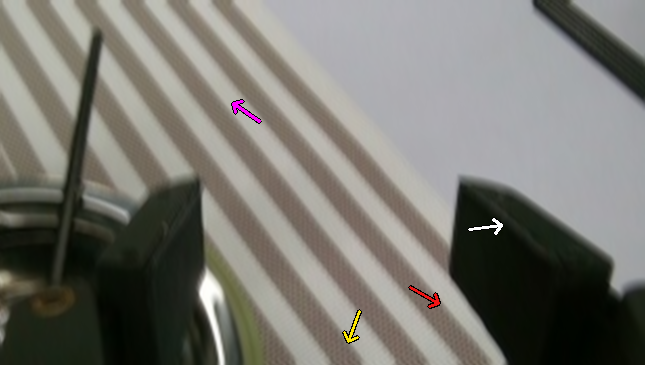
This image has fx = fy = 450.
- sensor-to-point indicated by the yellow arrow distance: 7 inches
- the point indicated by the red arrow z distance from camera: 8 inches
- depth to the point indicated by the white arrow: 3 inches
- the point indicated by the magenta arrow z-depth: 9 inches
